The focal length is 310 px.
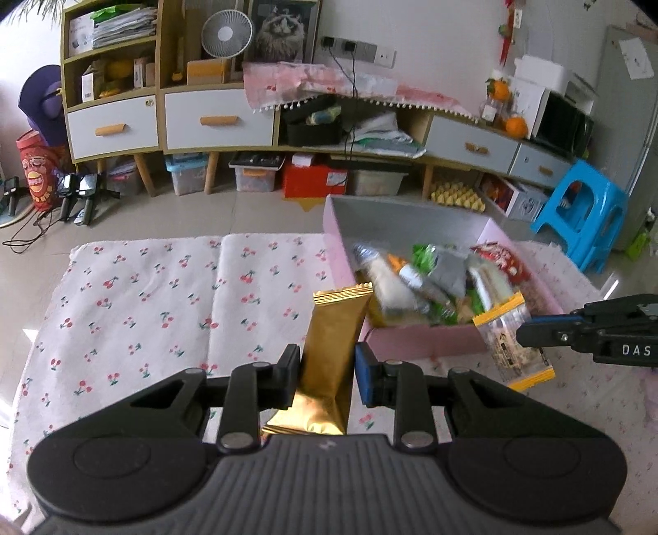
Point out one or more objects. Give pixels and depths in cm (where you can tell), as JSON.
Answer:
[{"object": "clear yellow-edged snack packet", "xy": [512, 342]}, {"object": "pink rectangular cardboard box", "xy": [420, 344], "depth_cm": 23.3}, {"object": "long gold foil snack packet", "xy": [334, 342], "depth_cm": 14.3}]

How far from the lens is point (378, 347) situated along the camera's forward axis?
0.23 m

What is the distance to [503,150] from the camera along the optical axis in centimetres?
105.7

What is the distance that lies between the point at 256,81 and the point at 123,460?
0.99 meters

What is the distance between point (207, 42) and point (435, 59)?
91.8cm

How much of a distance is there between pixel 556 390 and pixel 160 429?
0.35 meters

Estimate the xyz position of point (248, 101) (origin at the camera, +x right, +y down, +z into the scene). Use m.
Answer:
(-0.238, -0.543, 0.796)

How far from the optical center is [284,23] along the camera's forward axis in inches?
32.13

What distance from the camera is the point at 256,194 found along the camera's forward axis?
3.493 feet

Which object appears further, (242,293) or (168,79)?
(168,79)

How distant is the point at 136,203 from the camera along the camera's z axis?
0.94 m

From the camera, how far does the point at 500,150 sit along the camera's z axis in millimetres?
1054

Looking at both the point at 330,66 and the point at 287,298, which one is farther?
the point at 330,66

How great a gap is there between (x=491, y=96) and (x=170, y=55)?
49.41 inches

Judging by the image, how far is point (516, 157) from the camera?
108.7 cm

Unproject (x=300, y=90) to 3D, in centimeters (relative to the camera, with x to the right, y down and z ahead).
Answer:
(-8.1, -58.1, 81.1)

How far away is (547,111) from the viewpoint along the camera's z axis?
3.011 feet

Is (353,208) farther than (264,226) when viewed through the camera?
No
